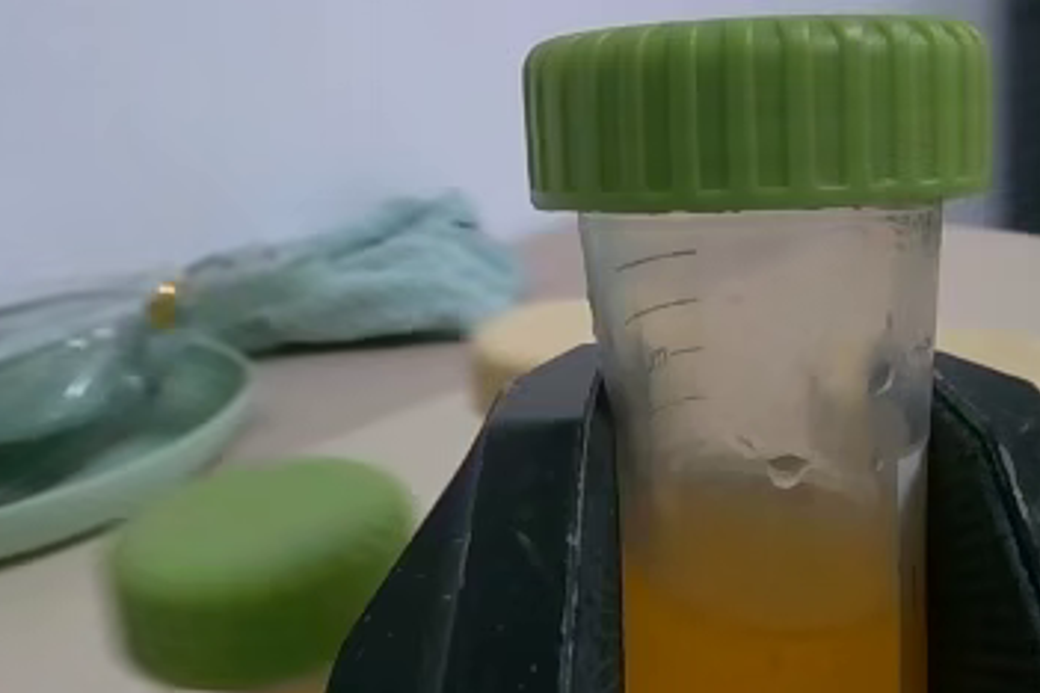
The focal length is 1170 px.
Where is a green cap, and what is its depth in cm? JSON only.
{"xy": [783, 111], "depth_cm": 7.0}
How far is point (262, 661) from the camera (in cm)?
12.3
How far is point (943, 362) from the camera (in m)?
0.089
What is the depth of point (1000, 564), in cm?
6.8
